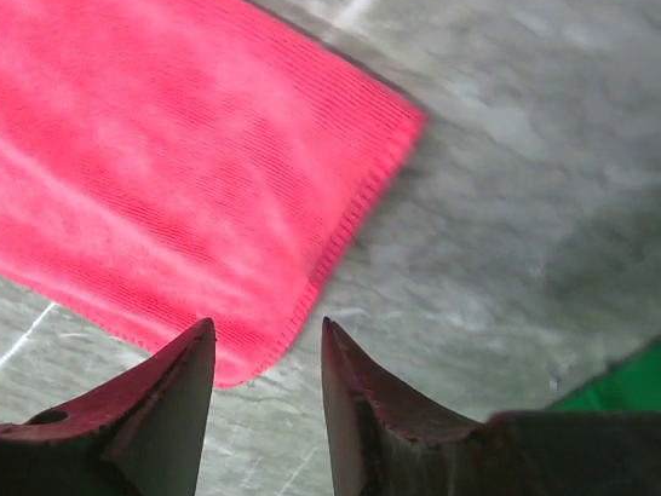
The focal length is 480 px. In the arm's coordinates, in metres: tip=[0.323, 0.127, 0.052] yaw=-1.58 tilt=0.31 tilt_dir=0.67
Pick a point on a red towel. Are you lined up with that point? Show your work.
Red towel: pixel (143, 153)
Spot straight below the gripper: (288, 267)
Offset right in the image ≈ -0.049 m
Offset up in the image ≈ 0.041 m
Image right, in the arm's axes = (cos(yaw), sin(yaw)) = (cos(-1.58), sin(-1.58)) = (-0.009, -1.000)
Image up, in the arm's axes = (-sin(yaw), cos(yaw)) = (1.000, -0.009)
Move = offset right · image right + offset up · image up = -0.049 · (-0.009, -1.000) + 0.041 · (1.000, -0.009) = (0.041, 0.049) m
Target = tip + move = (0.323, 0.127) + (0.041, 0.049) = (0.364, 0.176) m
Length of the move = √(0.041² + 0.049²) = 0.064 m
Lined up (within 0.02 m)? 0.064 ≥ 0.02, so no
